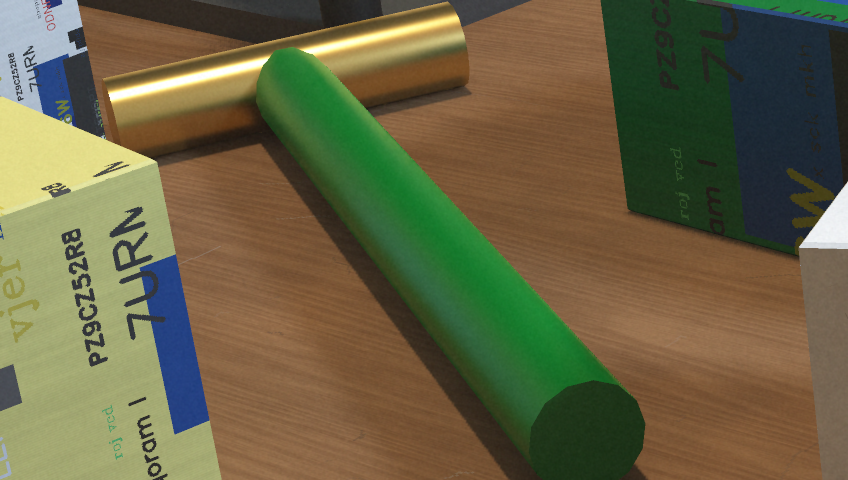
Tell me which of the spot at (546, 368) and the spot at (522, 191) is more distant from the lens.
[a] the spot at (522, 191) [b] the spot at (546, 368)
a

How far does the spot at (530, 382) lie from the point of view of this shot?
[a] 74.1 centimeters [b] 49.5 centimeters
b

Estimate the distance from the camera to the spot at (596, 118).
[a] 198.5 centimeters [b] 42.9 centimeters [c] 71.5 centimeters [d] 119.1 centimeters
c

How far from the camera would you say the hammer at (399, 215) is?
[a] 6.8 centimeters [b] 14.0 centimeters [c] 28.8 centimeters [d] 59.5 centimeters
d

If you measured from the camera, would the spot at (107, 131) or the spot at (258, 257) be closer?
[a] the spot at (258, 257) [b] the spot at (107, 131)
a

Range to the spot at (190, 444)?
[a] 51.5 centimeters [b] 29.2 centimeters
a

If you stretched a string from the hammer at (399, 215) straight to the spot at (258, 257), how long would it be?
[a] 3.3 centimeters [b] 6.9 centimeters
b

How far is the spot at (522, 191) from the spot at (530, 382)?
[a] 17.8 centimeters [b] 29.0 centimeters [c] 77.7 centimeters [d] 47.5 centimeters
a

